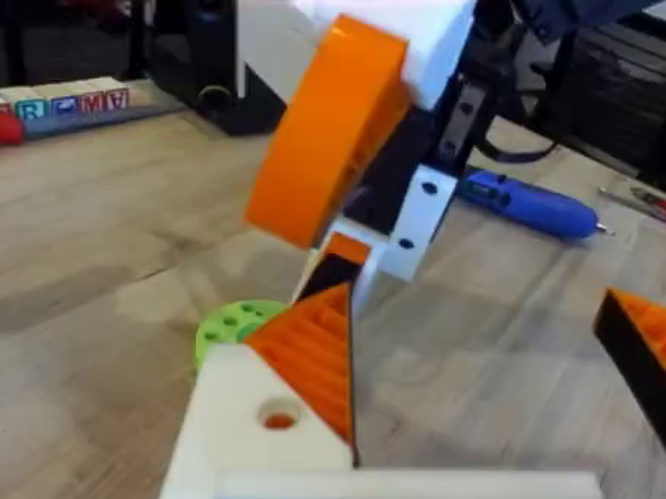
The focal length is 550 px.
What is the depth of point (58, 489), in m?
0.271
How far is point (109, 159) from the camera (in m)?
0.527
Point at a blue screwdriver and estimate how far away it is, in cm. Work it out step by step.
Position in the image: (544, 210)
Endpoints: (530, 226), (542, 189)
Size in pixels = sqrt((542 - 530)^2 + (226 - 189)^2) = 39 px
Physical size: about 4.3 cm
Distance from the camera = focal length * physical size / size in pixels = 550 * 4.3 / 39 = 60.6 cm
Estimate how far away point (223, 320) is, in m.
0.369
